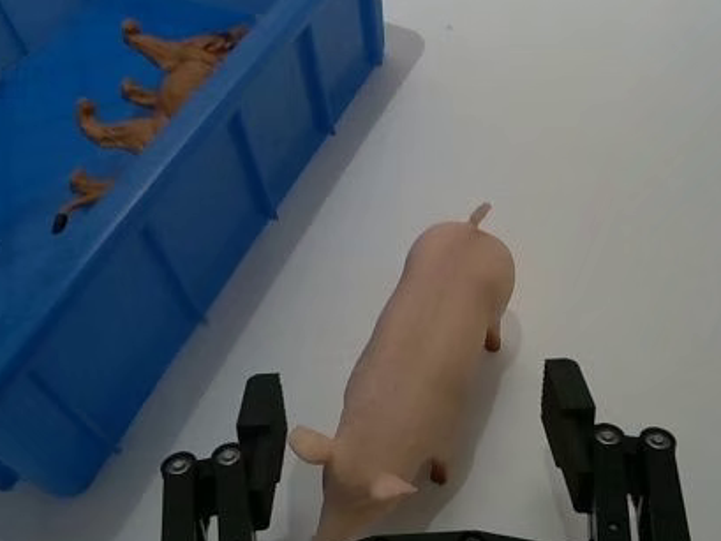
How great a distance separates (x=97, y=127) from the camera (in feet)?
0.938

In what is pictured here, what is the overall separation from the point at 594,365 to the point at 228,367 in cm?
11.4

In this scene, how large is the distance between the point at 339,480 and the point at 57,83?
242 millimetres

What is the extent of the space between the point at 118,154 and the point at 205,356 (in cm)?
10.5

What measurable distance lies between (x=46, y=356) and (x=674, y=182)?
21.4cm

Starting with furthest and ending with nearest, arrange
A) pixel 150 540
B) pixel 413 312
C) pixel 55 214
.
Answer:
pixel 55 214, pixel 150 540, pixel 413 312

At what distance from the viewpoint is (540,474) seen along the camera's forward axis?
0.644ft

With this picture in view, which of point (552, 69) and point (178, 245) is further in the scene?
point (552, 69)

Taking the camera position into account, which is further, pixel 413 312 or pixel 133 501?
pixel 133 501

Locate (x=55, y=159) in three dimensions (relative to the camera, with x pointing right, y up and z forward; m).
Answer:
(-0.124, 0.046, 0.285)

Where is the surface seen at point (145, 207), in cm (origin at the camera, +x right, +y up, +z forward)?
(-5.4, 1.6, 17.8)

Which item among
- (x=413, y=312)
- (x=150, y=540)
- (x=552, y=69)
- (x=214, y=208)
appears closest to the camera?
(x=413, y=312)

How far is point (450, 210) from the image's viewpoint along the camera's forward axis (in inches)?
9.97

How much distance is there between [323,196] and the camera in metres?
0.263

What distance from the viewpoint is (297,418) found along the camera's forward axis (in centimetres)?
21.3

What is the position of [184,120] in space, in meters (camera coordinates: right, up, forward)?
(-0.048, 0.041, 0.190)

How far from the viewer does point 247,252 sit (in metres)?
0.249

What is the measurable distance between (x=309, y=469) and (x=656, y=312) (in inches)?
4.69

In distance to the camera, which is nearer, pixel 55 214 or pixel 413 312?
pixel 413 312

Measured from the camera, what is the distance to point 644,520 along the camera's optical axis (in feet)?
0.458

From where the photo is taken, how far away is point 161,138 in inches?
7.38

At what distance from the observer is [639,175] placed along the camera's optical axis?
25.4cm

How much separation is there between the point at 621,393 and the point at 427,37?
0.185m
